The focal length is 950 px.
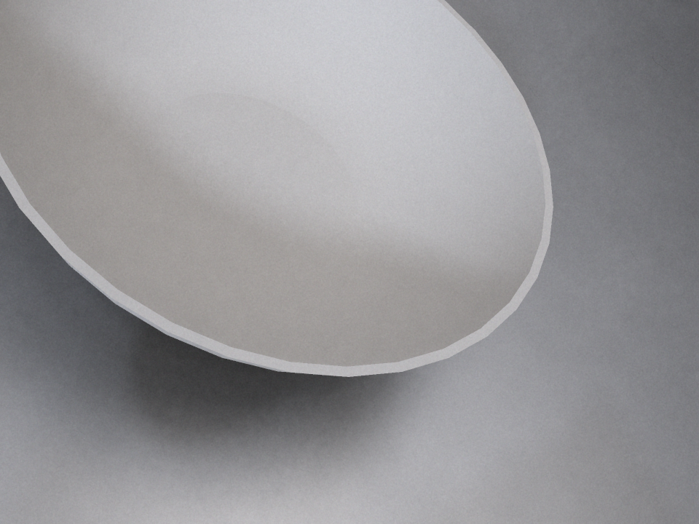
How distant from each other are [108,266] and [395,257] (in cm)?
10.3

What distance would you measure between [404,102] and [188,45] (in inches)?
3.27

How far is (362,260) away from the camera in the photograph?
0.330 m

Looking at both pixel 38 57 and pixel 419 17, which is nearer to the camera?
pixel 38 57

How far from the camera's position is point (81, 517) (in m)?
0.251

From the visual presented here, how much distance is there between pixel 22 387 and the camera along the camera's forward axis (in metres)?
0.264

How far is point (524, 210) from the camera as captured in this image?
323 millimetres

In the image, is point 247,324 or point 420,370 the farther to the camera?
point 420,370

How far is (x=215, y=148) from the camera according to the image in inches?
13.08

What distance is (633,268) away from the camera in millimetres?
391

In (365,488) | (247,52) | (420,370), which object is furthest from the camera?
(247,52)

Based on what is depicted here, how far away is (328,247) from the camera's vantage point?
1.076ft

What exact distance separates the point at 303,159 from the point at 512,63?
137mm

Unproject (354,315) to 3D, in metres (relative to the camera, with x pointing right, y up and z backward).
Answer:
(0.002, -0.017, -0.308)

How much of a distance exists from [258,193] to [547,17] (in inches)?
8.30

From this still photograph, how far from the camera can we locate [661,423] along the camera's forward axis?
0.350 meters

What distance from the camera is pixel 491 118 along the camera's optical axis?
0.348 metres

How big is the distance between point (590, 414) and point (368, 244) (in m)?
0.100

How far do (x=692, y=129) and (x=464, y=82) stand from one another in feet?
0.536

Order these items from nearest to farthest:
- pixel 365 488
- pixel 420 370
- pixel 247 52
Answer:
pixel 365 488
pixel 420 370
pixel 247 52

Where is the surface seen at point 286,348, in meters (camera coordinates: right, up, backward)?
(-0.018, -0.025, -0.278)

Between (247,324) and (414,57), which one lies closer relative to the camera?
(247,324)

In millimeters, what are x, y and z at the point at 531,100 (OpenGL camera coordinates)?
(81, 72, -424)
